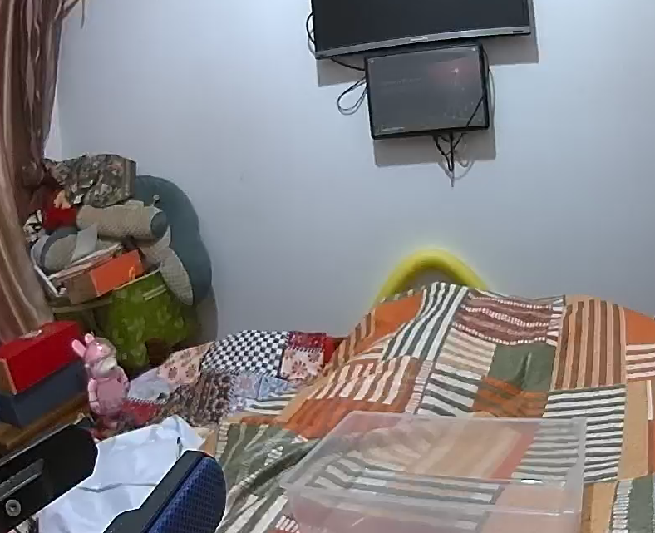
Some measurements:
How far does the camera sit from the spot at pixel column 496, row 37 in m? Number only.
1.49
How far away does the spot at pixel column 592, row 288 sit from the point where this was shot in m? Number only.
1.60
Camera distance of the spot at pixel column 175, row 231 in m? Number only.
1.91
How far away from the viewer does the spot at pixel column 218, row 342 sit in m? Number only.
1.35
Let me check the distance from the spot at pixel column 352, row 454 to the spot at pixel column 489, row 276. [m] Number only.
1.31
Could you estimate how far the spot at pixel column 448, row 238 is from the camera in m? Number only.
1.73
How far away from the viewer does the spot at pixel column 489, row 276 sit in m? Number only.
1.71
In this picture, how far from the camera is the spot at pixel column 352, row 454 in m? Number only.
0.53
